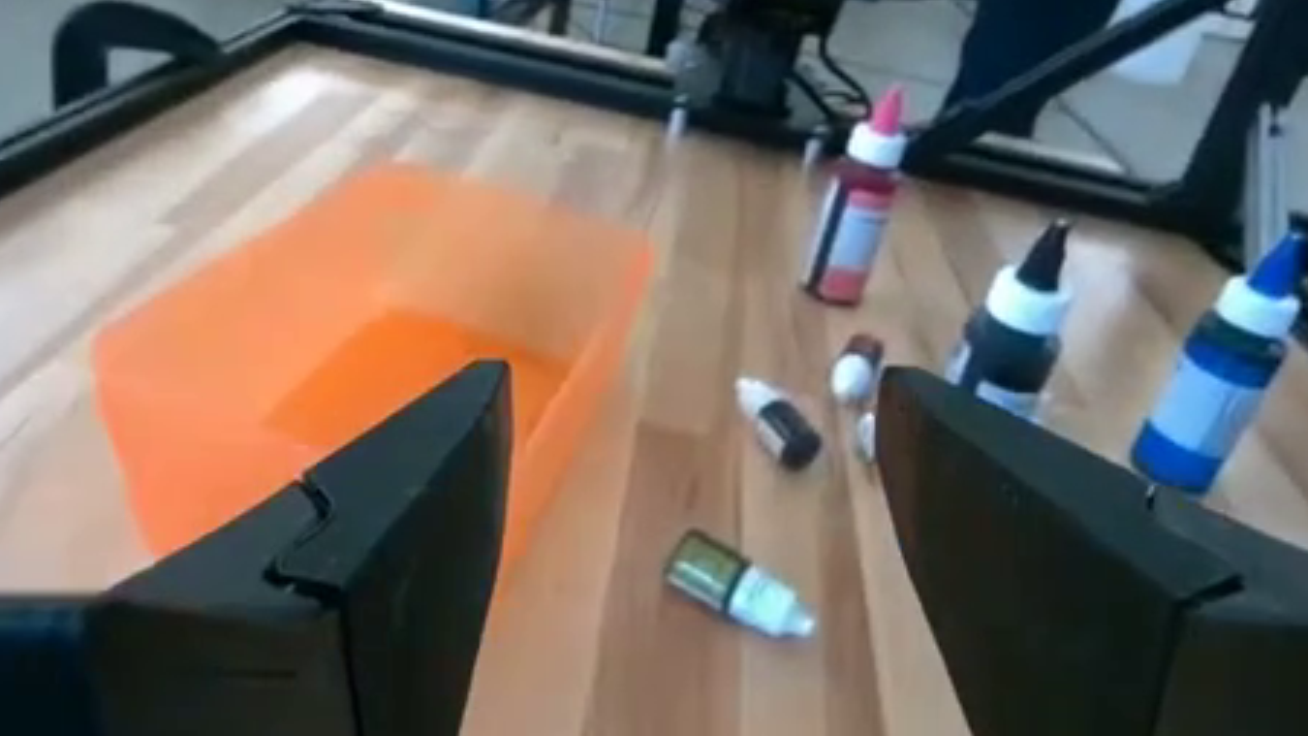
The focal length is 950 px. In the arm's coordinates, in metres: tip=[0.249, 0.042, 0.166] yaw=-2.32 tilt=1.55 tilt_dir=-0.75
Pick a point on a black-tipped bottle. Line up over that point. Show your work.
Black-tipped bottle: pixel (1004, 362)
Where the gripper would land: below the image
Offset right in the image ≈ 0.144 m
Offset up in the image ≈ 0.215 m
Image right, in the arm's axes = (cos(yaw), sin(yaw)) = (cos(-2.32), sin(-2.32)) = (-0.681, -0.732)
Image up, in the arm's axes = (-sin(yaw), cos(yaw)) = (0.732, -0.681)
Move = offset right × image right + offset up × image up = 0.144 × (-0.681, -0.732) + 0.215 × (0.732, -0.681) = (0.059, -0.252) m
New position = tip + move = (0.249, 0.042) + (0.059, -0.252) = (0.308, -0.210) m
Length of the move = √(0.059² + (-0.252)²) = 0.259 m
Lined up to begin with (within 0.02 m)? 0.259 ≥ 0.02, so no
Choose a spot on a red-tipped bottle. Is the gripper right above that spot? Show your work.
Red-tipped bottle: pixel (861, 196)
Where the gripper would land: below the image
Offset right in the image ≈ 0.125 m
Offset up in the image ≈ 0.374 m
Image right, in the arm's axes = (cos(yaw), sin(yaw)) = (cos(-2.32), sin(-2.32)) = (-0.681, -0.732)
Image up, in the arm's axes = (-sin(yaw), cos(yaw)) = (0.732, -0.681)
Move = offset right × image right + offset up × image up = 0.125 × (-0.681, -0.732) + 0.374 × (0.732, -0.681) = (0.189, -0.346) m
New position = tip + move = (0.249, 0.042) + (0.189, -0.346) = (0.438, -0.304) m
Length of the move = √(0.189² + (-0.346)²) = 0.394 m
Lined up (within 0.02 m)? 0.394 ≥ 0.02, so no
